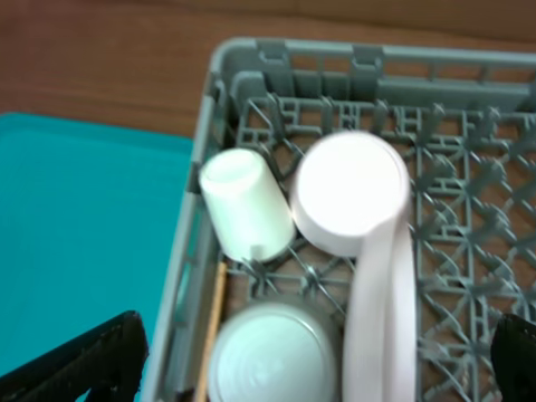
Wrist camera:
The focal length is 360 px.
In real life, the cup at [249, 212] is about ten centimetres long.
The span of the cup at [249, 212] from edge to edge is six centimetres.
